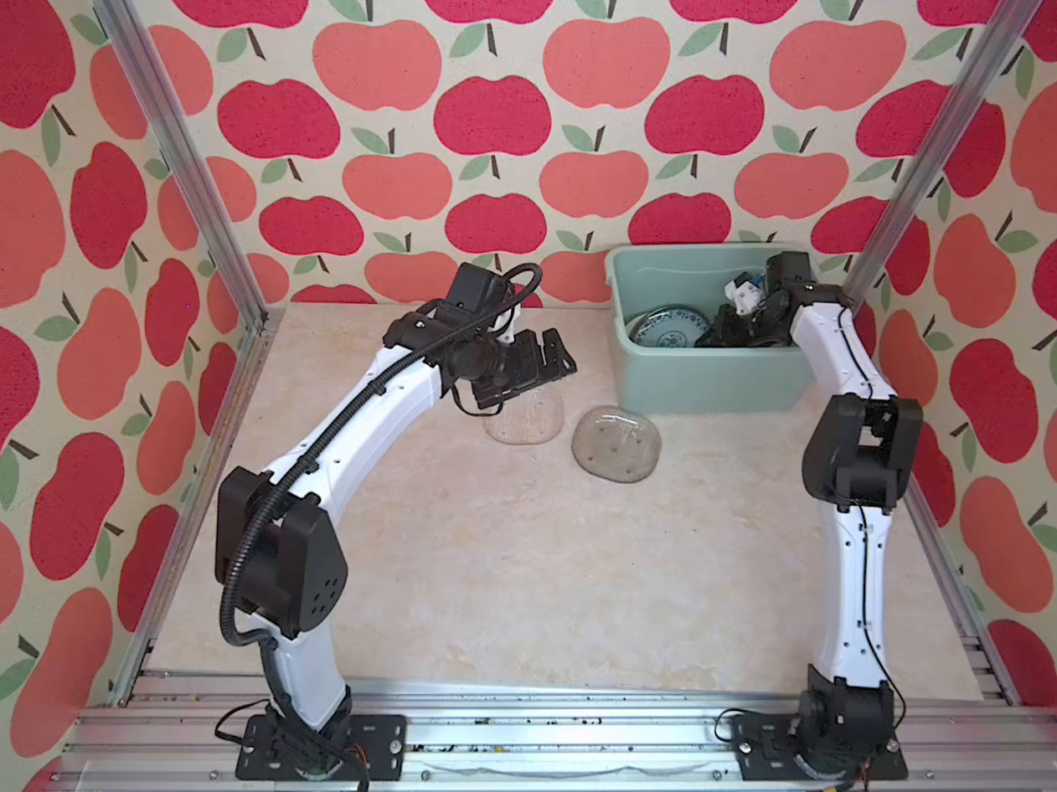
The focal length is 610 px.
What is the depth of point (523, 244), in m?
1.154
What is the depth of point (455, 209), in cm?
109.9
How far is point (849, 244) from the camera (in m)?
1.152
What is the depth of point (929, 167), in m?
0.987
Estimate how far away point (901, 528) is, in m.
0.948
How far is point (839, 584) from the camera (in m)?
0.672
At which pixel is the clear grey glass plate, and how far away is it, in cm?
(612, 443), 104.7 cm
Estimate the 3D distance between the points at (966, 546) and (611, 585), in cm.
54.9
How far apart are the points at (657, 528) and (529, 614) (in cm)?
23.6
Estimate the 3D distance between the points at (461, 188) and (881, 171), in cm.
71.2
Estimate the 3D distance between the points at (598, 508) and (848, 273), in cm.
70.1
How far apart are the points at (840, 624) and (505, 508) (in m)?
0.478
